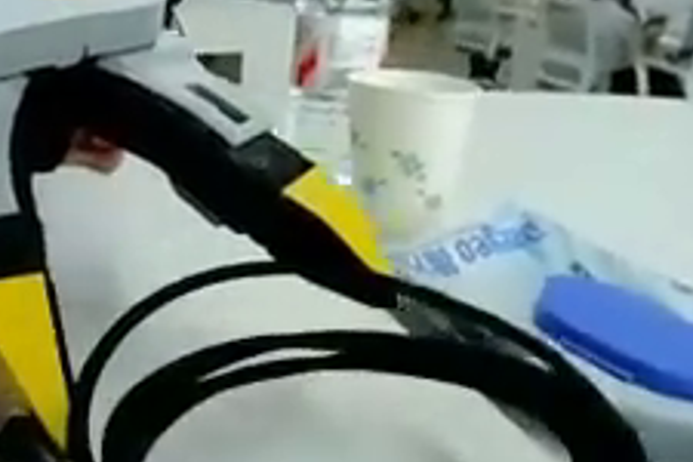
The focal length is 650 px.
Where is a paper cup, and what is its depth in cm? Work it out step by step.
Pixel: (408, 112)
Endpoints: (352, 155), (463, 155)
Apparent size = 463 - 352 = 111 px
True size ≈ 6.0 cm
Depth = focal length × true size / apparent size = 650 × 6.0 / 111 = 35.1 cm
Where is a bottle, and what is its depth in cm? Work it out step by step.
Pixel: (340, 4)
Endpoints: (298, 45), (384, 49)
Apparent size = √((384 - 298)² + (49 - 45)²) = 86 px
True size ≈ 5.4 cm
Depth = focal length × true size / apparent size = 650 × 5.4 / 86 = 40.8 cm
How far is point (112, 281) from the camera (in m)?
0.286
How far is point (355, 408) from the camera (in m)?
0.218
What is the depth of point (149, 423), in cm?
14.8
